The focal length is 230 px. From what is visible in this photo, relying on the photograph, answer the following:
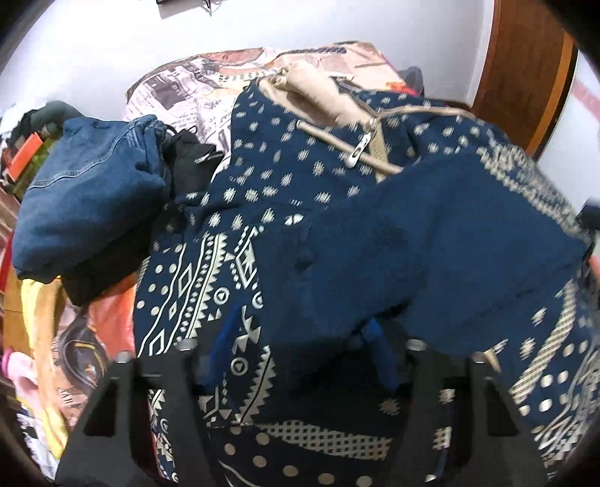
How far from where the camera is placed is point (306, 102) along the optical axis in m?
0.214

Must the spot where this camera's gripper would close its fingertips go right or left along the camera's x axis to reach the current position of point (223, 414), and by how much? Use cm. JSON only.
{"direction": "left", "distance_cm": 4.5}

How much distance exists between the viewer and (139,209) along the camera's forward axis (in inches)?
6.28

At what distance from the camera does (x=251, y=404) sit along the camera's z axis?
4.09 inches

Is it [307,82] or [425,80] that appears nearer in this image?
[307,82]

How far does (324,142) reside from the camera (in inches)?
7.86

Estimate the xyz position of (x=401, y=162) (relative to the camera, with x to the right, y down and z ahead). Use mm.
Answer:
(89, -70, 181)

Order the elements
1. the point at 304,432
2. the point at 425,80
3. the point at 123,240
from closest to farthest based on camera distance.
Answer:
1. the point at 304,432
2. the point at 123,240
3. the point at 425,80

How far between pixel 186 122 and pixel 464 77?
2.189 meters

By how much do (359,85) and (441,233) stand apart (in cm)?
46.9

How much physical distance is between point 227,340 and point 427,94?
206.8 centimetres

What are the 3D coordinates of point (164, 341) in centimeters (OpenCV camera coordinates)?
(-10.0, 7.3, 13.6)

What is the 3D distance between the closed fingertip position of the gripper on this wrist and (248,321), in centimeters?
3.9

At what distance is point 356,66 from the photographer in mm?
464

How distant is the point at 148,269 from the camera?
178 mm

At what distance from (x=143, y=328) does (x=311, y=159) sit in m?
0.204

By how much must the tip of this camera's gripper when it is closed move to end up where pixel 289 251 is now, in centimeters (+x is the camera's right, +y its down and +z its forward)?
(-0.7, -2.8, 1.5)

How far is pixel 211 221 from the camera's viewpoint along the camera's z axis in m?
0.186

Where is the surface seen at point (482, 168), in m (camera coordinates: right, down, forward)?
(0.158, -0.064, 0.147)

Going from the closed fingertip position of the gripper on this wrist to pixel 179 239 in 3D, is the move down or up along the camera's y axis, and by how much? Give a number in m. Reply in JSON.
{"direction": "up", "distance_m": 0.036}

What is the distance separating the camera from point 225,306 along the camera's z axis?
5.80 inches

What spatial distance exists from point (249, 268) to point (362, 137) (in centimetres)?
14.5

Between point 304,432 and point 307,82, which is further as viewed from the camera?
point 307,82

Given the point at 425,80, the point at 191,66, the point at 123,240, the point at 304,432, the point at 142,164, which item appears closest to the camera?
the point at 304,432

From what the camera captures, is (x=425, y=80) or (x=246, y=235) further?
(x=425, y=80)

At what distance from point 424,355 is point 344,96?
0.773 feet

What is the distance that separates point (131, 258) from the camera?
0.204m
